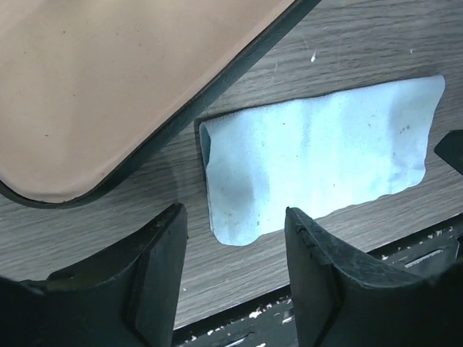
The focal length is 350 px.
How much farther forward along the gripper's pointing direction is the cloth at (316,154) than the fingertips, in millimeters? 38 mm
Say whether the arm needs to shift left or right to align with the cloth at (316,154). Right
